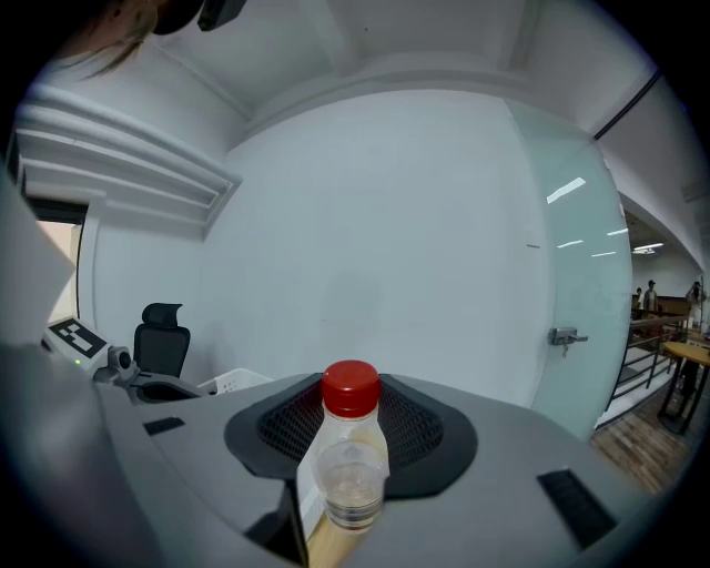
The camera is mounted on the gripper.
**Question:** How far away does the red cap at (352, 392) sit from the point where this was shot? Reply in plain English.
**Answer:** The camera is 8.6 centimeters from the red cap at (352, 392).

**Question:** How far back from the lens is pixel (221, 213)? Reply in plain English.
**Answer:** Depth: 110.9 centimeters.

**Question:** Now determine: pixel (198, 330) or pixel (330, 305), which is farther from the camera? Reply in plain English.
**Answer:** I'd go with pixel (198, 330).

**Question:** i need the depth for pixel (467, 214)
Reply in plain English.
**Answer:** 64.6 centimeters, roughly.

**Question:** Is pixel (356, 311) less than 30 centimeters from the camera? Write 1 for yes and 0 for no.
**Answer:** 0

